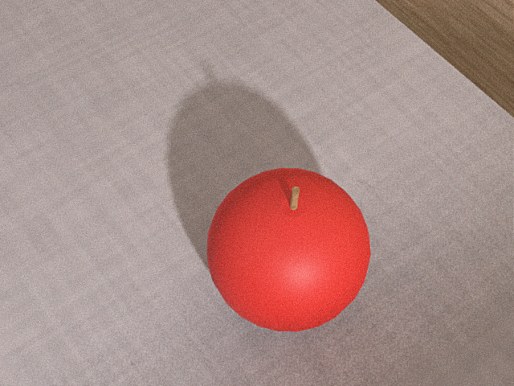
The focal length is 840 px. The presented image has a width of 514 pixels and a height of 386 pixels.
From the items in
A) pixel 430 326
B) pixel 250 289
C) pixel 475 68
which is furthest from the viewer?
pixel 475 68

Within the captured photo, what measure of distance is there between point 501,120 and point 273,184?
0.469ft

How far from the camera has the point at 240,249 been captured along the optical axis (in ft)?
0.935

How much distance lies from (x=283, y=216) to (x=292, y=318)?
1.39 inches

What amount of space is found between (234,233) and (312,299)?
3.5 centimetres

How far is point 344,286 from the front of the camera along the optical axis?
0.946 feet

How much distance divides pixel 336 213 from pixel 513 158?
0.400 ft

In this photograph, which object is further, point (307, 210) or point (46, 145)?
point (46, 145)

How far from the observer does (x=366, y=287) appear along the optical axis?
33.2cm

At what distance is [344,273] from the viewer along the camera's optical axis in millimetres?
287

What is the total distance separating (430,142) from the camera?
1.232 feet

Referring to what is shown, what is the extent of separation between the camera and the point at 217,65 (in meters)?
0.398

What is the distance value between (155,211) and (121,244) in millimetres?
21

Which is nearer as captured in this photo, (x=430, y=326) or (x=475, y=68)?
(x=430, y=326)

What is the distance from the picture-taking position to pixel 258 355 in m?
0.314

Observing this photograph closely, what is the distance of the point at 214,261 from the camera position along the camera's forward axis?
0.295 metres

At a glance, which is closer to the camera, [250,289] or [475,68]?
[250,289]

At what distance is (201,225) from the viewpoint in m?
0.346

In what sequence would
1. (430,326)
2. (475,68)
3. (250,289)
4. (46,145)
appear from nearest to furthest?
(250,289)
(430,326)
(46,145)
(475,68)

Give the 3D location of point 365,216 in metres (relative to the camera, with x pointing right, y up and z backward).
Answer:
(0.045, -0.010, -0.351)

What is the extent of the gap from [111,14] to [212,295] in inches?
6.47

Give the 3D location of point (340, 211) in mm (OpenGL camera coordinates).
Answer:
(29, -7, -290)

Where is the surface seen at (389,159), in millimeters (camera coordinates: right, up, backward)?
(58, 15, -369)
